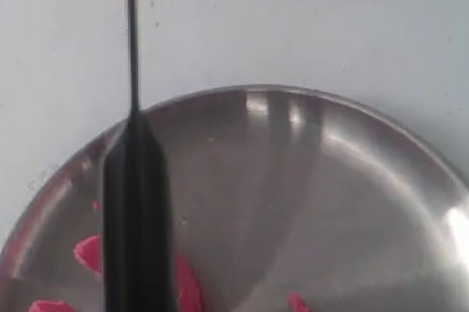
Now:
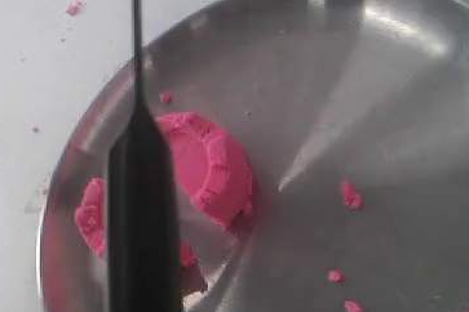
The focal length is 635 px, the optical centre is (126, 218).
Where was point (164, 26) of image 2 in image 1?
[87, 131]
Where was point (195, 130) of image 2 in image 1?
hidden
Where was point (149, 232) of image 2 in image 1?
moved
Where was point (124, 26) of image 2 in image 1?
[45, 129]
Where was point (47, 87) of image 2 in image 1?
out of view
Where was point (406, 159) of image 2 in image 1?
[346, 271]
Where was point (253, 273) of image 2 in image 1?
out of view
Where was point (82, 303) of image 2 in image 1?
out of view
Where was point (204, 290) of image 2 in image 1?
out of view
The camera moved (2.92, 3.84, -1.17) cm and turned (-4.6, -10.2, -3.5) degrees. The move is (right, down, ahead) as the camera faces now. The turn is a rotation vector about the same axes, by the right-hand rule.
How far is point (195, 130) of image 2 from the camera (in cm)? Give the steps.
In image 1: hidden, so can't triangulate
Depth by eye ≈ 33.6 cm
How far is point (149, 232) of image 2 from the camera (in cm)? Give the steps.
In image 1: it moved, so can't triangulate
Depth by eye ≈ 11.8 cm
